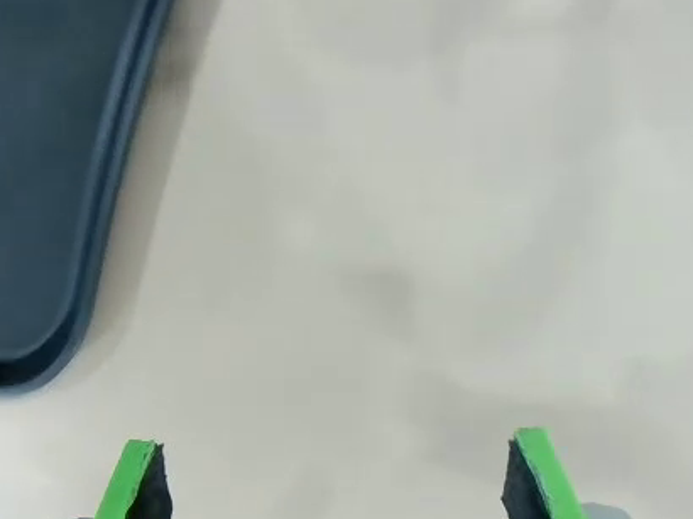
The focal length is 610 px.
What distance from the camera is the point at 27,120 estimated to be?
8.35 inches

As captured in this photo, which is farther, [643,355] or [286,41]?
[643,355]

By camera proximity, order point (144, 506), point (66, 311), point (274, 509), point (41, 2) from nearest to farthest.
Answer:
1. point (144, 506)
2. point (41, 2)
3. point (66, 311)
4. point (274, 509)

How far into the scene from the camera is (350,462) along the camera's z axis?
245 mm

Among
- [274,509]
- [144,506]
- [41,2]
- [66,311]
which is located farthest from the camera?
[274,509]

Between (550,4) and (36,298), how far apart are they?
231mm

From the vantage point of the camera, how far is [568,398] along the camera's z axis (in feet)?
0.775

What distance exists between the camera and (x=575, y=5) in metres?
0.201

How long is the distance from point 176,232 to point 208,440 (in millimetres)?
89

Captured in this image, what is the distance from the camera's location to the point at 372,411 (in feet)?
0.785

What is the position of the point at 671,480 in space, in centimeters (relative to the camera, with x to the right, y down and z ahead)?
(15.3, 10.2, 24.5)

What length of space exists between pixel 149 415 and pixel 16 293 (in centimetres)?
7.7

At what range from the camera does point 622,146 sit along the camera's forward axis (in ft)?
0.698

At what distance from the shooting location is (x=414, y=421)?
9.45 inches

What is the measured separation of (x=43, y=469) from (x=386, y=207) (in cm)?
19.9

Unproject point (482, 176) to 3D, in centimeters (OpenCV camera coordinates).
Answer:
(4.9, -3.0, 21.7)

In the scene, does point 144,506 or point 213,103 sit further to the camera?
point 213,103

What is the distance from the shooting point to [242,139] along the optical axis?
0.217 meters

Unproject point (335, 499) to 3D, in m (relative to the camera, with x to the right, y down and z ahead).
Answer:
(-0.005, 0.103, 0.249)

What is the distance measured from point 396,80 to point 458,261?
0.070 m

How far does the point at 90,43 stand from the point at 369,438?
190 mm

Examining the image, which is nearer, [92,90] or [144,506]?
[144,506]

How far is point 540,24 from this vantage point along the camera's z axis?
20.4 cm
